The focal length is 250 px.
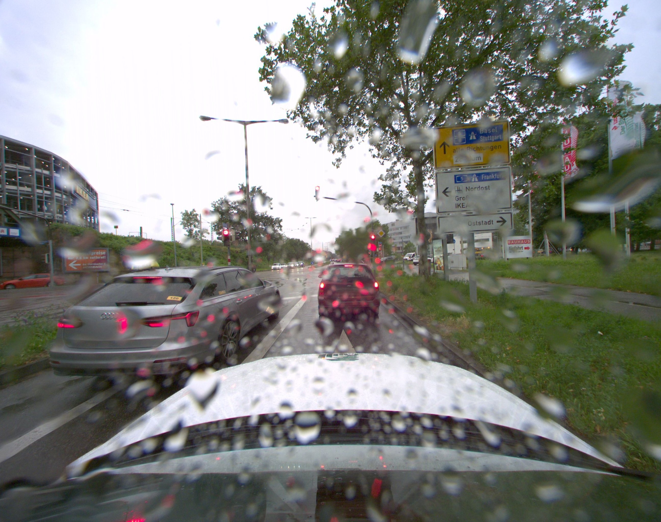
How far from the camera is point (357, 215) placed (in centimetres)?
1681

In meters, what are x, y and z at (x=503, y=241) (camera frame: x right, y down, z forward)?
(15.58, -1.68, 22.83)

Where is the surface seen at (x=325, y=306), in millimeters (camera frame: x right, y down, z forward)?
(-251, 1153, 6204)

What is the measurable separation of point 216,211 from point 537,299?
64.0 metres

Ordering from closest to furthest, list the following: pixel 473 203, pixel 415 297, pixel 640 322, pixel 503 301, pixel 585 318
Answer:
1. pixel 585 318
2. pixel 640 322
3. pixel 503 301
4. pixel 473 203
5. pixel 415 297

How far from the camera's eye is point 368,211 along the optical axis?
16743mm

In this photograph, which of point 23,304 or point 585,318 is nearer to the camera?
point 585,318

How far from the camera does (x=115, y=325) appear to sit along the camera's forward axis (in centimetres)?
278

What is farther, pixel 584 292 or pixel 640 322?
pixel 584 292

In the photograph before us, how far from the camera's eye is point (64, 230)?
93.8ft

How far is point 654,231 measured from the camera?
8.08 m

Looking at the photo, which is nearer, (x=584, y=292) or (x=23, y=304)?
(x=584, y=292)

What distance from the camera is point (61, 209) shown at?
70474 millimetres

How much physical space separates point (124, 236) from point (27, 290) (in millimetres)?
18066

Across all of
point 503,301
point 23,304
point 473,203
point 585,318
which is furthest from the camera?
point 23,304

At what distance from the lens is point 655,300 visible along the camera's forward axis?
6.58 m

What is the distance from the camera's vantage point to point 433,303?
22.2 ft

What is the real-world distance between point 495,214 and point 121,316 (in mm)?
7989

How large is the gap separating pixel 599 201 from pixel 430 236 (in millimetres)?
44132

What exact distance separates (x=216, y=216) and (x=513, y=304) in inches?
2536

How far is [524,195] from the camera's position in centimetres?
631

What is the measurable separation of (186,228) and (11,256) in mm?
22149

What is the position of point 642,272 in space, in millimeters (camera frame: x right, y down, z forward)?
(12940, 528, 10427)
